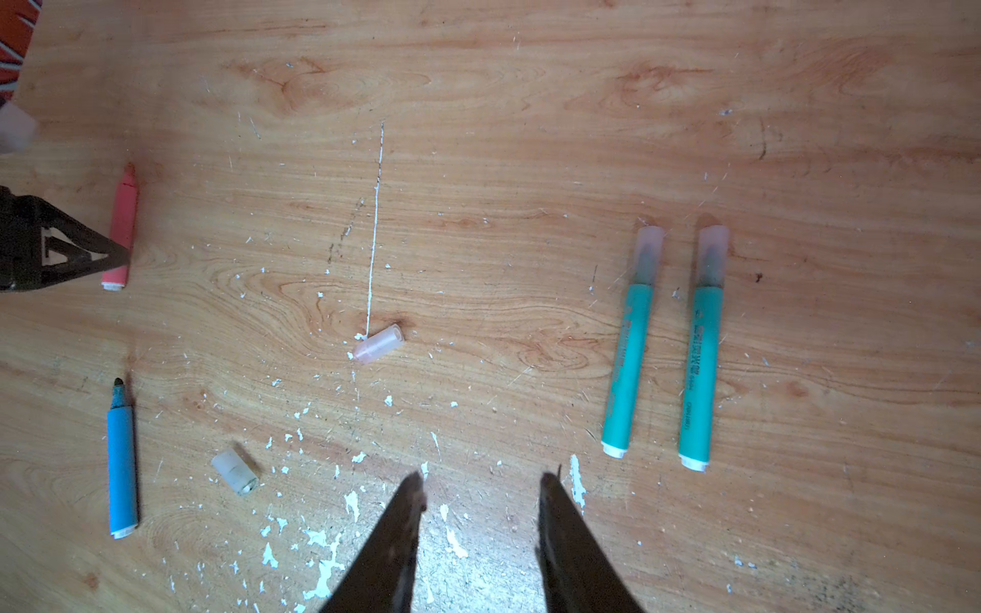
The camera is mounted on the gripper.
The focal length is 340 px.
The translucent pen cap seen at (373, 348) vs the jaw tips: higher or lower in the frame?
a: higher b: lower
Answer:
a
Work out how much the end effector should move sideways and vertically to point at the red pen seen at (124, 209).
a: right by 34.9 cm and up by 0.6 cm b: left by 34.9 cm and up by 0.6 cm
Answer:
b
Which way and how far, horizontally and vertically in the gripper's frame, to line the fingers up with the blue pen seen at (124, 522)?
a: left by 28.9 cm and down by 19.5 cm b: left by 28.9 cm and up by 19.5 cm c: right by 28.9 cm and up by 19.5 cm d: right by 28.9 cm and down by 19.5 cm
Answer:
a
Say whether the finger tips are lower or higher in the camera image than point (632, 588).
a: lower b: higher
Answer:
b
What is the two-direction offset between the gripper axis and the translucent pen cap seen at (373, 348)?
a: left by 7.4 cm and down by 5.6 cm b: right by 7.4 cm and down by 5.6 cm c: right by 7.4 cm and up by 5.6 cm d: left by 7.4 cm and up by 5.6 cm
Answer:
a
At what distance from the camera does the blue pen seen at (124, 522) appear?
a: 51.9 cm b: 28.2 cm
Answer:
b
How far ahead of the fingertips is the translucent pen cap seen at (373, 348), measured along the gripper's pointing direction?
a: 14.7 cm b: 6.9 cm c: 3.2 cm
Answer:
a
